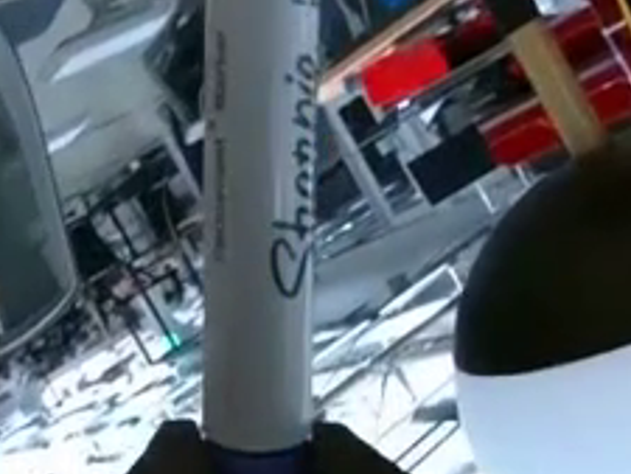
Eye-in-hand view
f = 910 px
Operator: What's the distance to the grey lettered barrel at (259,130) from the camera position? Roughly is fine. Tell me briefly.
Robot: Roughly 4 in.
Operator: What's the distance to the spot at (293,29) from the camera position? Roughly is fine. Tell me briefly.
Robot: Roughly 4 in.
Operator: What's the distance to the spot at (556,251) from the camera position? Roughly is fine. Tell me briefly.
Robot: Roughly 13 in.
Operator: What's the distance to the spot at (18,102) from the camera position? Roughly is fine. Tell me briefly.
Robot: Roughly 53 in.
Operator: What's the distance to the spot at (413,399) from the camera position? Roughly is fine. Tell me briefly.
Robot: Roughly 219 in.
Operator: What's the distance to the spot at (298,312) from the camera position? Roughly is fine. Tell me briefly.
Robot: Roughly 4 in.
